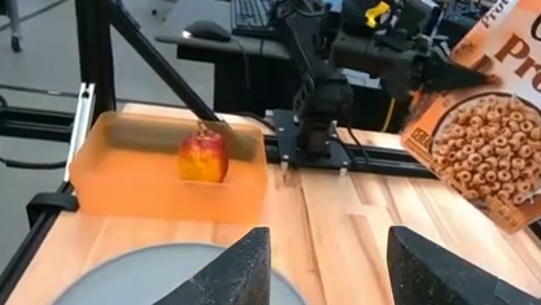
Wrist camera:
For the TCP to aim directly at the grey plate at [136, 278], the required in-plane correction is eighteen centimetres left and twenty-two centimetres down.
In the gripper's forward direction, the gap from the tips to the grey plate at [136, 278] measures twenty-nine centimetres.
